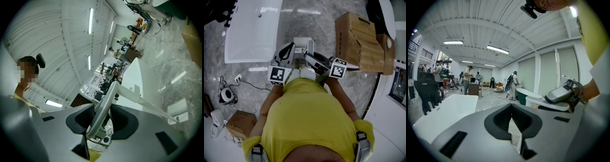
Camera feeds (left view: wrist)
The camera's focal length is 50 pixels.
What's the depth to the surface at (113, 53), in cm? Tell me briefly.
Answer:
Seen from the camera, the surface at (113, 53) lies at a depth of 247.9 cm.
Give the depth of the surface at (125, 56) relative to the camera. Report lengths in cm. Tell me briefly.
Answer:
The estimated depth of the surface at (125, 56) from the camera is 204.2 cm.
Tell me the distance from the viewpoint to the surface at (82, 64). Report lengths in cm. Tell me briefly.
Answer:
The surface at (82, 64) has a depth from the camera of 295.1 cm.
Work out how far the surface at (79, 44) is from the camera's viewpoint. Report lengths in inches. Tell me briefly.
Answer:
The distance from the camera to the surface at (79, 44) is 74.6 in.
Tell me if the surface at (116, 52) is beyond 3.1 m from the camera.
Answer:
No.
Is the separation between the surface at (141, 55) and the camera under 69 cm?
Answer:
No.
